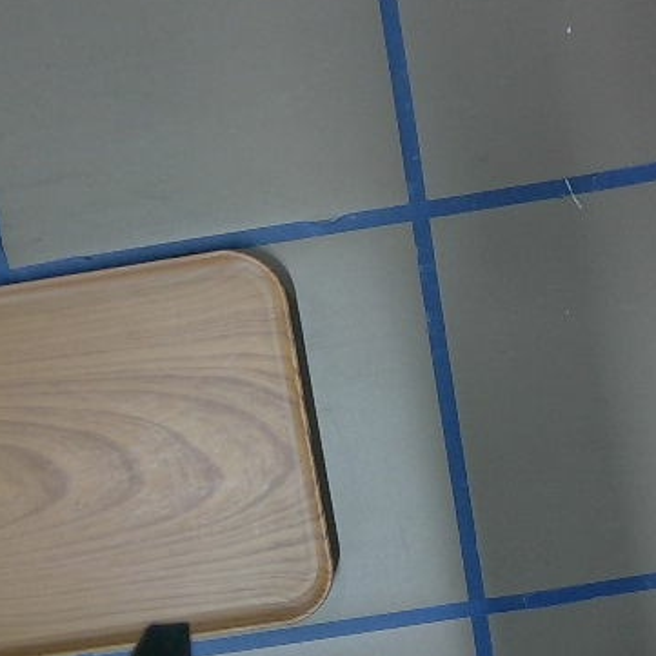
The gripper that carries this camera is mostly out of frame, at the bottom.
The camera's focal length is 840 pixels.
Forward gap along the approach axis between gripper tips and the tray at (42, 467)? ~13.0 in
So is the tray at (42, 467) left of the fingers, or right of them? Left
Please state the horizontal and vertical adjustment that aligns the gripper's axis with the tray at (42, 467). 8.3 in left, 2.1 in down
